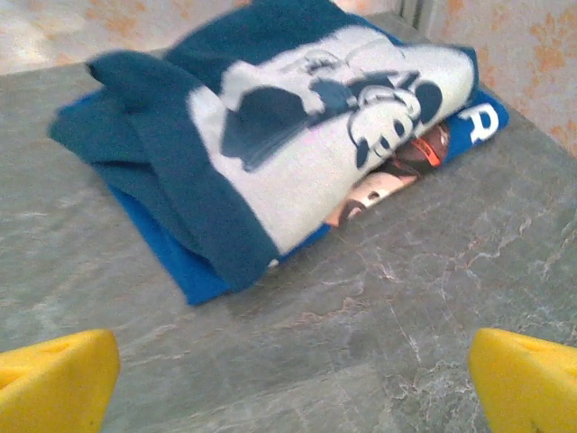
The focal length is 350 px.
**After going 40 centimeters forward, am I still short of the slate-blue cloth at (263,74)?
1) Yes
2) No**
2

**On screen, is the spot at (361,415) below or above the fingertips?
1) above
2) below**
2

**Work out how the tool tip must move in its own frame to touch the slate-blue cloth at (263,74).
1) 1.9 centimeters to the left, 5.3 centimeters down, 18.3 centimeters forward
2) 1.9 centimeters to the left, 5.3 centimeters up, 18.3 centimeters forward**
2

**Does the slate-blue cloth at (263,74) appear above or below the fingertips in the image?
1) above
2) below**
1

